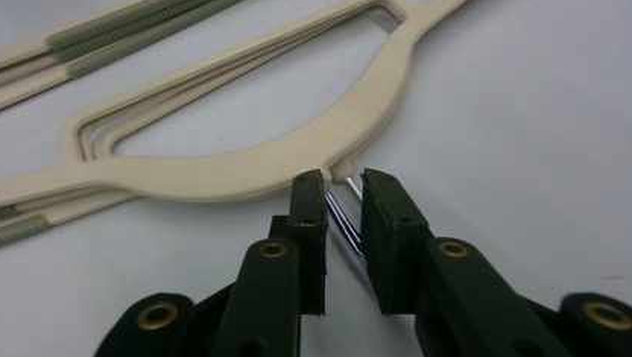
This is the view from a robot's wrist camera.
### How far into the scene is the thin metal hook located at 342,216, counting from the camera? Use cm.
It's roughly 9.6 cm from the lens.

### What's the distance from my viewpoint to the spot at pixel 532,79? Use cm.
I'd say 13.6 cm.

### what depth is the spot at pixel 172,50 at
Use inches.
About 6.3 in.

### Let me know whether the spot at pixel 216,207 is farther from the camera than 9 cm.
yes

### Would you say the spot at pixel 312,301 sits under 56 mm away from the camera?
no

